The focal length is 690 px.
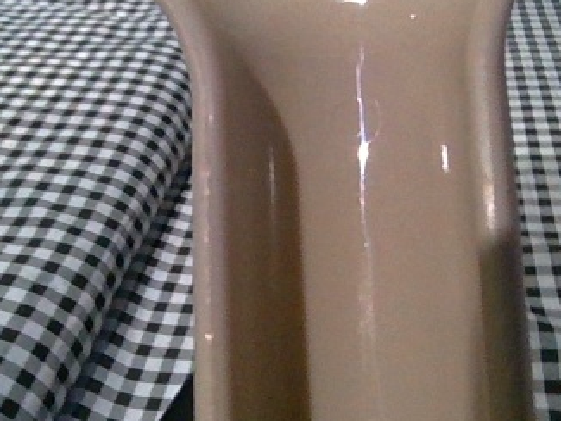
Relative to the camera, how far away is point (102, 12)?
0.76m

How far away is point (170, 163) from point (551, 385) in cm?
34.3

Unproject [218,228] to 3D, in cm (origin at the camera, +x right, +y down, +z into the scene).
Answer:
(-0.6, 0.2, 7.0)

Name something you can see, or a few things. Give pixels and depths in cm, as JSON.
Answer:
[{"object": "raised dustpan", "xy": [356, 289], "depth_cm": 8.3}]

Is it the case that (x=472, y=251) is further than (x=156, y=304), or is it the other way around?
(x=156, y=304)

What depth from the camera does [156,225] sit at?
1.883 ft

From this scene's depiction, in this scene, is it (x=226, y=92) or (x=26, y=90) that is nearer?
(x=226, y=92)

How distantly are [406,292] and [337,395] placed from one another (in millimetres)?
14

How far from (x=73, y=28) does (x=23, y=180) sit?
0.27 meters

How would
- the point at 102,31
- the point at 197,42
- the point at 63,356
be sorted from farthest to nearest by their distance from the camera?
1. the point at 102,31
2. the point at 63,356
3. the point at 197,42

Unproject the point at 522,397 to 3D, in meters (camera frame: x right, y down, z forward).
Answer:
(0.024, 0.019, 0.070)

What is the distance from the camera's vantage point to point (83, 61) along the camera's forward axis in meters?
0.66

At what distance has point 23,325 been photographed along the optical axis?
418mm

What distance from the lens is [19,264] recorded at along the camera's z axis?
45.3cm

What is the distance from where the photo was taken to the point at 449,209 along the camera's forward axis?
0.250ft

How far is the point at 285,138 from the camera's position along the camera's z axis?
8.7 centimetres

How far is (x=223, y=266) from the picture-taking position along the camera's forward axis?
7.0 centimetres

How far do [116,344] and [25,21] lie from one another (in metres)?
0.45
